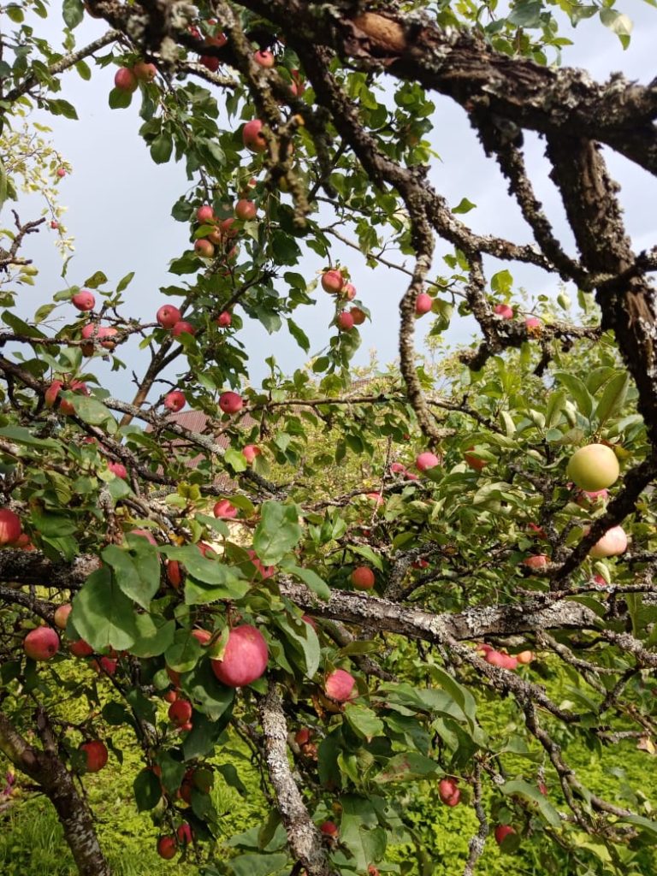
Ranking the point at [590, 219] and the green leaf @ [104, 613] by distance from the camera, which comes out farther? It's the green leaf @ [104, 613].
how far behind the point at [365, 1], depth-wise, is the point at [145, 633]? It's 5 in farther away.
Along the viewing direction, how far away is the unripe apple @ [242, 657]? 31 in from the camera.
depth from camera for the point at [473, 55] Its depth is about 23 in.
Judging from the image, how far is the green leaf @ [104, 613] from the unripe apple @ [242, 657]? Roughly 6 in in a straight line.
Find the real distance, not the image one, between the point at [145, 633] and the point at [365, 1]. Just about 23 in.
